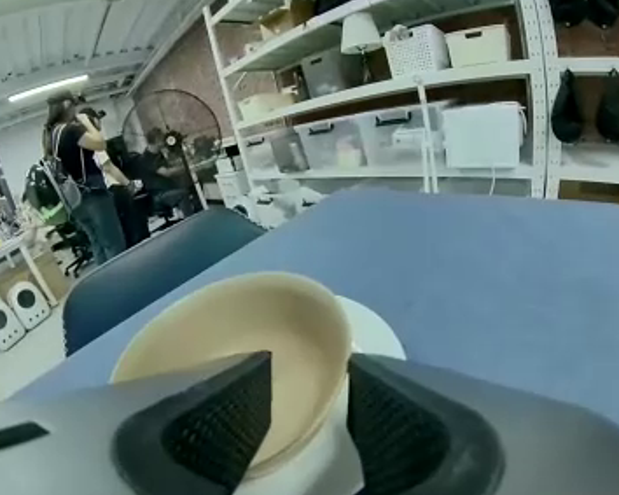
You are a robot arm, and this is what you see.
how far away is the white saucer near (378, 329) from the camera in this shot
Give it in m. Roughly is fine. around 0.16 m
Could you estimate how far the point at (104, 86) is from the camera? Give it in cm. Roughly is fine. around 351 cm
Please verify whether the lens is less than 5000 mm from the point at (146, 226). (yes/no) yes
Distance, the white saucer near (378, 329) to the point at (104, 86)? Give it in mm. around 5803 mm
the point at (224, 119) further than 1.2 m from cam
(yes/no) yes
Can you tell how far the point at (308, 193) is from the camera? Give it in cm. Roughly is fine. around 161 cm
